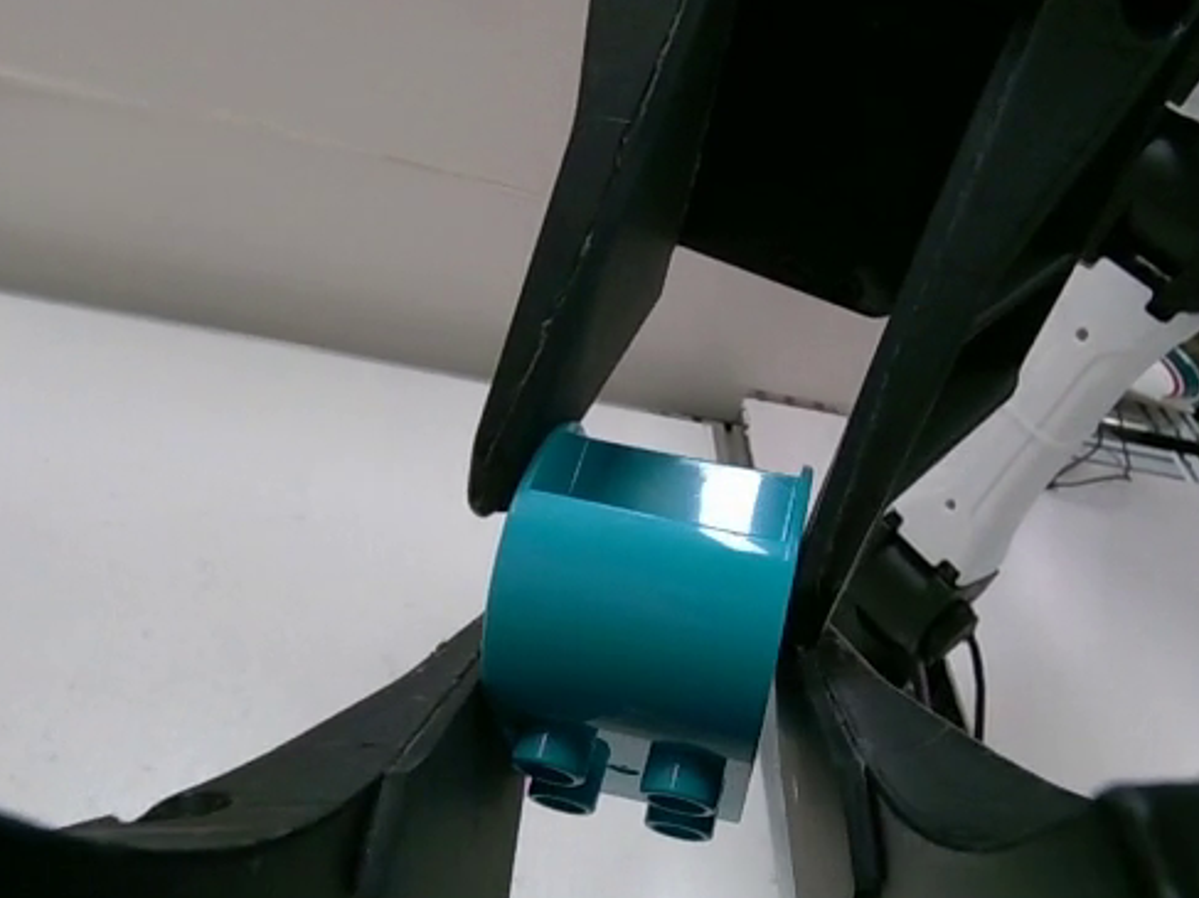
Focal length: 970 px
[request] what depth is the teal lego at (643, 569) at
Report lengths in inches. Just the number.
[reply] 4.2
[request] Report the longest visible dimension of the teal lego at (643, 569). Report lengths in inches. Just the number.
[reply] 1.8
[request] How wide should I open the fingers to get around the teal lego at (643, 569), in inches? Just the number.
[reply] 1.3
